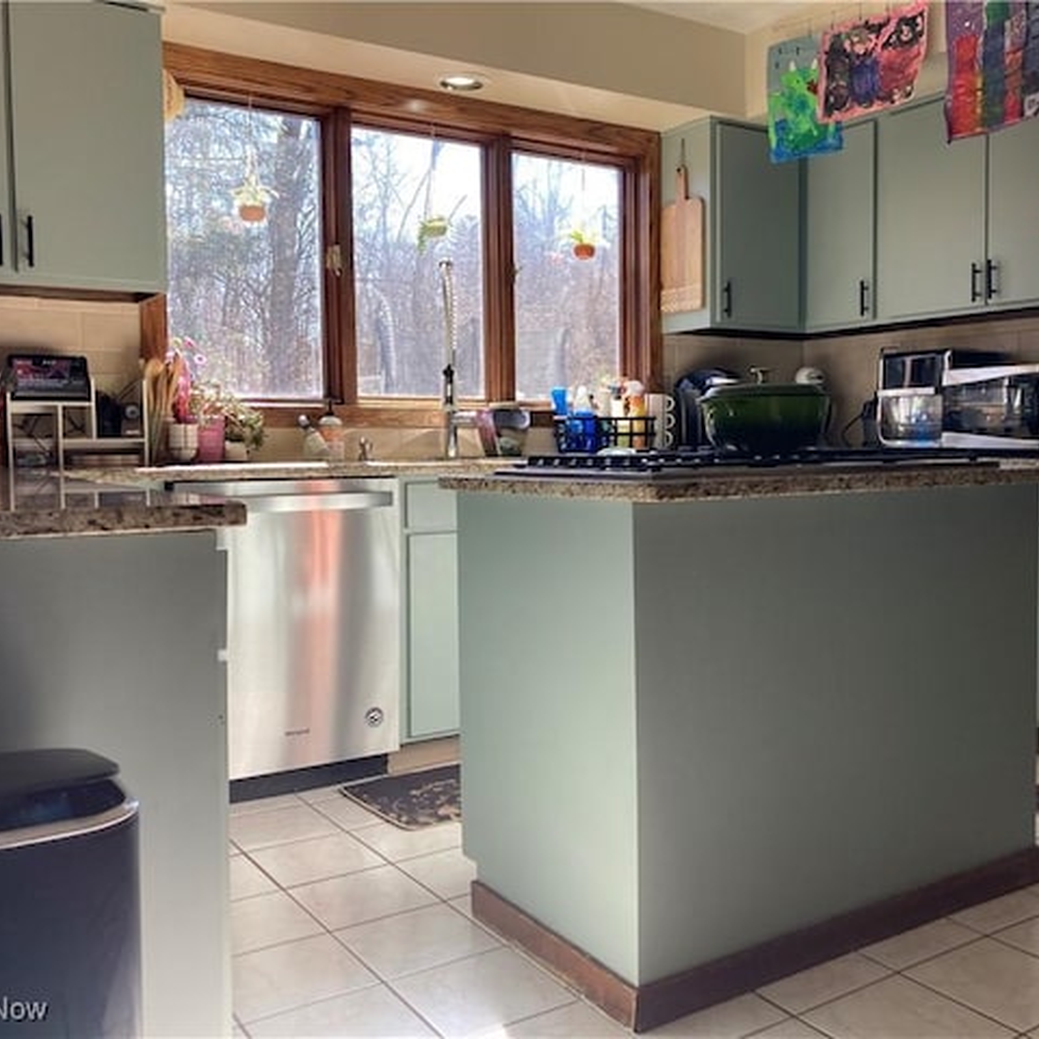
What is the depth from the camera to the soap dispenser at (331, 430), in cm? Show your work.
Edge pixels: (327, 399), (342, 460)
Actual span across the view ≈ 21.1 cm
Span in the image = √((342 − 327)² + (460 − 399)²) = 63 px
Focal length ≈ 1130 px
Depth = focal length × actual span / span in the image = 1130 × 21.1 / 63 = 378.5 cm
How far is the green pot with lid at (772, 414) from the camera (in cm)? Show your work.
Edge pixels: (701, 416), (827, 418)
Actual span across the view ≈ 26.4 cm
Span in the image = √((827 − 701)² + (418 − 416)²) = 126 px
Depth = focal length × actual span / span in the image = 1130 × 26.4 / 126 = 236.8 cm
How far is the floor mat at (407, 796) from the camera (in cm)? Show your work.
Edge pixels: (339, 793), (460, 771)
Actual span across the view ≈ 35.3 cm
Span in the image = √((460 − 339)² + (793 − 771)²) = 123 px
Depth = focal length × actual span / span in the image = 1130 × 35.3 / 123 = 324.3 cm
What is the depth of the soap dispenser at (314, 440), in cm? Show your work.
Edge pixels: (306, 414), (314, 460)
Actual span across the view ≈ 15.9 cm
Span in the image = √((314 − 306)² + (460 − 414)²) = 47 px
Depth = focal length × actual span / span in the image = 1130 × 15.9 / 47 = 382.3 cm
